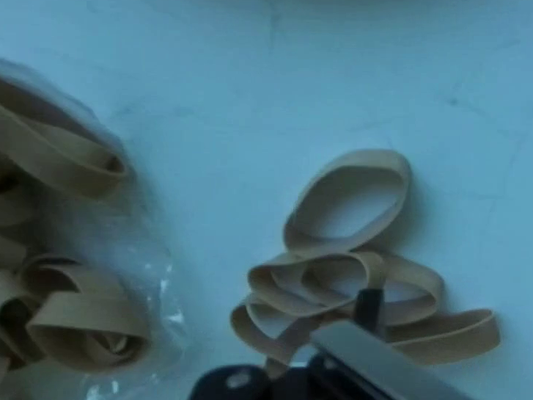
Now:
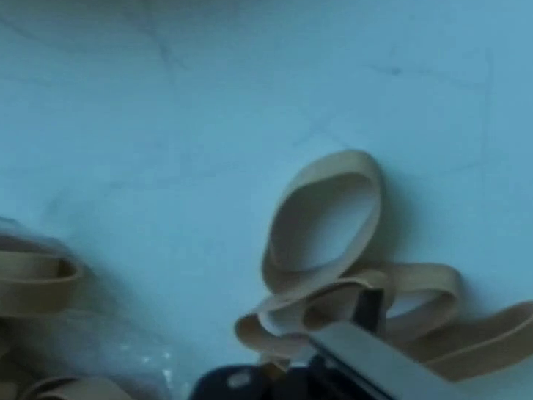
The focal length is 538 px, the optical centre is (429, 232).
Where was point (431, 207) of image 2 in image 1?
[441, 219]
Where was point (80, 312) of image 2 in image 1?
[107, 206]
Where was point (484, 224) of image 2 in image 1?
[478, 248]
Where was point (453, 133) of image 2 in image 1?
[481, 166]
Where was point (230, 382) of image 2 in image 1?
on the gripper
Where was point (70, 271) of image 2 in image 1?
[119, 168]
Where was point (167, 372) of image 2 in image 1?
[163, 283]
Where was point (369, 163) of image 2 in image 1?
[405, 167]
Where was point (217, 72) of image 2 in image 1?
[311, 52]
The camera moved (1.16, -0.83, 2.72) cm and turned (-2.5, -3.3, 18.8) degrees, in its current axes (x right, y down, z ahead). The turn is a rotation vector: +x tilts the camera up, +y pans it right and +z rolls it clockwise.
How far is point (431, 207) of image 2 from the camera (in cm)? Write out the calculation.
Match in image 1: (441, 219)
Lens distortion: small
Without the rotation = (441, 219) rotated by (2.5, 3.3, -18.8) degrees = (463, 188)
Shift in x = 463 - 431 = 32 px
Pixels from centre = 463 - 429 = 34 px
Depth = (focal length · move right - pixels from centre · move ahead) / shift = (538 · 1.16 - 34 · 2.72) / 32 = (624.08 - 92.48) / 32 = 531.6 / 32 = 16.6 cm
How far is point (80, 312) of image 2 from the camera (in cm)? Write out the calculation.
Match in image 1: (107, 206)
Lens distortion: small
Without the rotation = (107, 206) rotated by (2.5, 3.3, -18.8) degrees = (152, 281)
Shift in x = 152 - 80 = 72 px
Pixels from centre = 152 - 429 = -277 px
Depth = (focal length · move right - pixels from centre · move ahead) / shift = (538 · 1.16 - (-277) · 2.72) / 72 = (624.08 - (-753.44)) / 72 = 1377.52 / 72 = 19.1 cm
